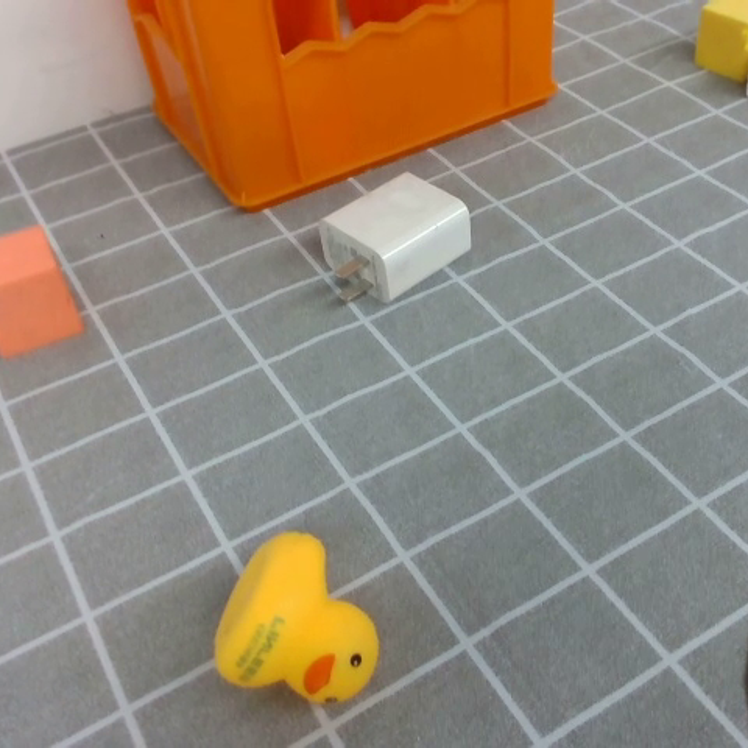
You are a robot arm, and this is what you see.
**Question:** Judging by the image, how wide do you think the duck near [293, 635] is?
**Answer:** 4 cm

